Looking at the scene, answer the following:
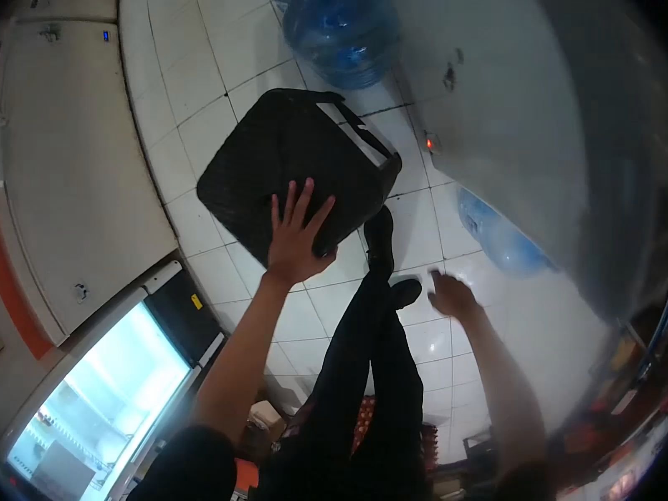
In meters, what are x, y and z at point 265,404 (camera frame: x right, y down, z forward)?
(-0.405, 0.936, 1.315)

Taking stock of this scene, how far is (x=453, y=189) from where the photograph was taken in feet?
2.74

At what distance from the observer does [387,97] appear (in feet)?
2.45

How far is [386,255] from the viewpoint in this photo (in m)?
0.92

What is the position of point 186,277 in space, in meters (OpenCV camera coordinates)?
(-0.754, 0.141, 1.160)

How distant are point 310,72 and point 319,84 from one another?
2.49 inches

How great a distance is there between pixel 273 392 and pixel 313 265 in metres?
1.42

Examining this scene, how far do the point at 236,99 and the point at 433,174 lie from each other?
795 millimetres

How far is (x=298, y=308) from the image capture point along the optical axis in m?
1.20

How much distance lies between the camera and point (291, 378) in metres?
1.41

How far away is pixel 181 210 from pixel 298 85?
0.80m

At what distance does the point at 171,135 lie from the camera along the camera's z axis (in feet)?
3.05

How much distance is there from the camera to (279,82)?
0.78 meters

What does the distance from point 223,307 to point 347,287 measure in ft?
2.55

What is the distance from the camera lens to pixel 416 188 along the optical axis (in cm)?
87.1

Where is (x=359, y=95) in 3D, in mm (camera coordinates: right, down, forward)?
(90, -517, 747)

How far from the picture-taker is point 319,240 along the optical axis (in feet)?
1.52
